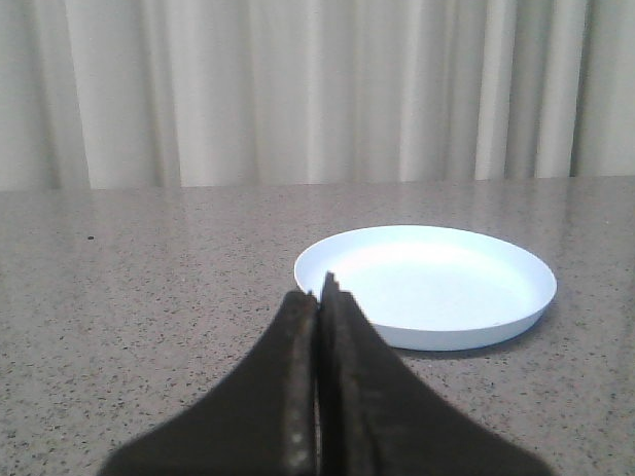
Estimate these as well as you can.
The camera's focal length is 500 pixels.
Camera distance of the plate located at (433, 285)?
39.7 cm
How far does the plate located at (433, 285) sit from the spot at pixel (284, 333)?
31.5 cm
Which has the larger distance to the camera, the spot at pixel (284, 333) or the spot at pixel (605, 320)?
the spot at pixel (605, 320)
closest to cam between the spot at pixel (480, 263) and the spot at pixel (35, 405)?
the spot at pixel (35, 405)
